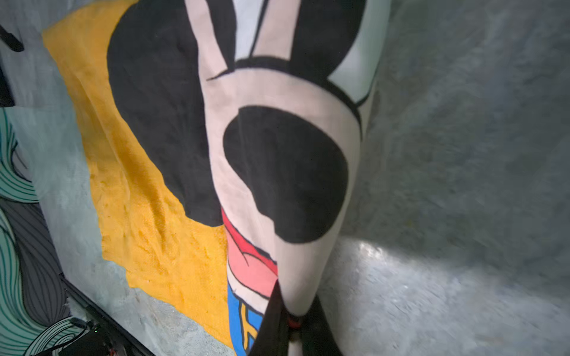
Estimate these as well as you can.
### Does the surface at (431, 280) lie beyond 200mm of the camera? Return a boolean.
false

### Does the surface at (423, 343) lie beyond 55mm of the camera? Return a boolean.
true

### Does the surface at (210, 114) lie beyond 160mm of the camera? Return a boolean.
false

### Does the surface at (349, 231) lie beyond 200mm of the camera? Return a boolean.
false

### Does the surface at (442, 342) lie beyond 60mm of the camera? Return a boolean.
true

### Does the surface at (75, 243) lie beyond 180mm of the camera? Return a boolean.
true

